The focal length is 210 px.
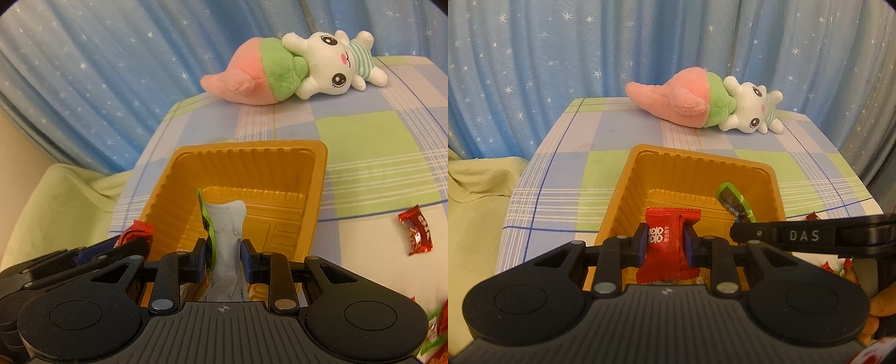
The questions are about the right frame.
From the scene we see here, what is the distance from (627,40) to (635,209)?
1.628ft

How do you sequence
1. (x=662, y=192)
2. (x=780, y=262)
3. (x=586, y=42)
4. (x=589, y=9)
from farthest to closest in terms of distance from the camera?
(x=586, y=42) → (x=589, y=9) → (x=662, y=192) → (x=780, y=262)

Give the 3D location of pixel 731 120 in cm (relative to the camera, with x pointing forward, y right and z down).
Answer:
(43.9, 14.4, -12.5)

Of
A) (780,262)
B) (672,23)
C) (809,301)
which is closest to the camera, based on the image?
(809,301)

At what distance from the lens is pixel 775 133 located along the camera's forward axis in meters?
0.493

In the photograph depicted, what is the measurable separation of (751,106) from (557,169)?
422mm

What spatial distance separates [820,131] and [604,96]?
0.715 m

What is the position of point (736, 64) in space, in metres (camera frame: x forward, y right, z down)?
(0.556, 0.216, -0.353)

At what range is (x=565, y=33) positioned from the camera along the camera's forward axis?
17.74 inches

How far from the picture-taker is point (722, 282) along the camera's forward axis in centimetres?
6.3

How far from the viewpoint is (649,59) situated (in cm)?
57.5

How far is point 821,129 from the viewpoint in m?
0.788

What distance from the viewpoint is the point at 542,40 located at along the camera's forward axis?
0.448m

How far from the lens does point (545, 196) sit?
0.304 metres

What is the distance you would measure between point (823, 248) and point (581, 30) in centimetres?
67.2

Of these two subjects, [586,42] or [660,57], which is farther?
[660,57]

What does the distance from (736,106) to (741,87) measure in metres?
0.046

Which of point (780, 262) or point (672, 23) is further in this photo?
point (672, 23)

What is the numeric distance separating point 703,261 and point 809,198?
1.169ft

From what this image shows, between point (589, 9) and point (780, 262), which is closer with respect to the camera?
point (780, 262)

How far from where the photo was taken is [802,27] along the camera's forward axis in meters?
0.437

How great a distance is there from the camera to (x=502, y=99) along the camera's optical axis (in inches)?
21.25

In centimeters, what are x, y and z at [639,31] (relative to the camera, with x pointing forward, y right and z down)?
(49.1, -7.8, -42.0)
